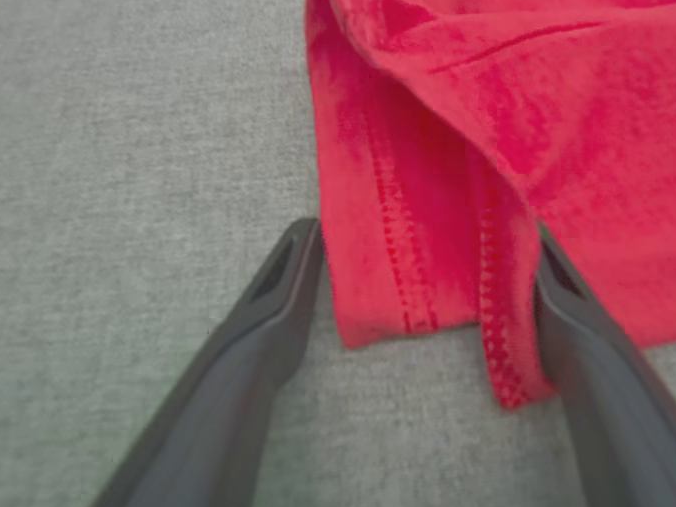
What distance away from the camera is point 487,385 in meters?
0.088

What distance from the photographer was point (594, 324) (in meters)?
0.071

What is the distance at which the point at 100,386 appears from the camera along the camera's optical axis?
0.103 meters

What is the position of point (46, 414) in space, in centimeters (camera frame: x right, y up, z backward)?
(-5.2, -2.9, -10.2)

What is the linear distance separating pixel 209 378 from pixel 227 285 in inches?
1.31

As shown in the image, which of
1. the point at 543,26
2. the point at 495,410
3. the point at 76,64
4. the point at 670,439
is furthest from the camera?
the point at 76,64

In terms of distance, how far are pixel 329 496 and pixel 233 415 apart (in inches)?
1.04

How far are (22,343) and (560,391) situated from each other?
102 millimetres

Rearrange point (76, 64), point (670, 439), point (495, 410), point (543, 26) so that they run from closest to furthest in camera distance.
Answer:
point (670, 439) < point (495, 410) < point (543, 26) < point (76, 64)

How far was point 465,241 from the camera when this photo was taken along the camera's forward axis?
9.9cm

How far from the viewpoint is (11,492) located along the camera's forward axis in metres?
0.098

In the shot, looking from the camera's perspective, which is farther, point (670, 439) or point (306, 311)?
point (306, 311)

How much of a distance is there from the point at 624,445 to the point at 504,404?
1.06 inches

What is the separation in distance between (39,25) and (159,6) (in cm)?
3.8

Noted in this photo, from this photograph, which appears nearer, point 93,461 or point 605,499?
point 605,499

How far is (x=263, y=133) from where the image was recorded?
12.2 centimetres

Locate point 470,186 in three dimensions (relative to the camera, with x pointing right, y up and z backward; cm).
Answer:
(2.8, 1.4, -10.1)

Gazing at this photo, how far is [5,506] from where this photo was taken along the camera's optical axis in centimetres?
9.7

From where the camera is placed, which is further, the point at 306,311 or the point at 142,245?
the point at 142,245

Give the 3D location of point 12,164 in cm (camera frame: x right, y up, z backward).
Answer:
(-7.9, 2.2, -13.3)

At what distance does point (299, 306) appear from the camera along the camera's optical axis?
0.087 meters

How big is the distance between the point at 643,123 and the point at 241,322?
0.299 ft

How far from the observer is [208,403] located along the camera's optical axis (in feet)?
0.237
